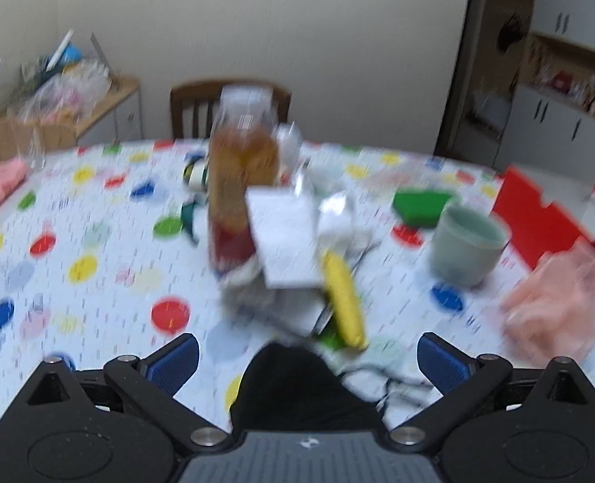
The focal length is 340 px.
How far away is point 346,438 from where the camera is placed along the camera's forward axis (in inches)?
2.21

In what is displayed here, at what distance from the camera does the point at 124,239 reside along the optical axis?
384 mm

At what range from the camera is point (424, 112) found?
4.376ft

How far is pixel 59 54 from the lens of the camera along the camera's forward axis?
79.0 cm

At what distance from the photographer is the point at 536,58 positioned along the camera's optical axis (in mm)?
1896

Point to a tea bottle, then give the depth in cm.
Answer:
(240, 198), 29.2 cm

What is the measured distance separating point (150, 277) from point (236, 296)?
0.107m

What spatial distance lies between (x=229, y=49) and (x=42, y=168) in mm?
815

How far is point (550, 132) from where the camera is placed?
5.911 ft

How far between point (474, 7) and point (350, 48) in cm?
227.2

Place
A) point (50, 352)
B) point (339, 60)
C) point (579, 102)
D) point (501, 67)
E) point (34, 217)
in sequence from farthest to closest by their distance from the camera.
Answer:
point (501, 67) > point (579, 102) > point (339, 60) > point (34, 217) > point (50, 352)

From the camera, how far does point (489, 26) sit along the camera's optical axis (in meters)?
2.270

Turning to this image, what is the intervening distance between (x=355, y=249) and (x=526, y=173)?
0.348m

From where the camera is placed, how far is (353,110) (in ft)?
4.246

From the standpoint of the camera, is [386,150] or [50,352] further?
[386,150]

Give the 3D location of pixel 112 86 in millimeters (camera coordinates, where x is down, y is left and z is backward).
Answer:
(-551, 654, -981)

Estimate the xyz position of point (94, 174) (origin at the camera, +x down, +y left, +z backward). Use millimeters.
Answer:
(-121, 360, -517)

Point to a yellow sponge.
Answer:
[344, 303]

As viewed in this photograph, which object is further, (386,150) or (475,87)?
(475,87)
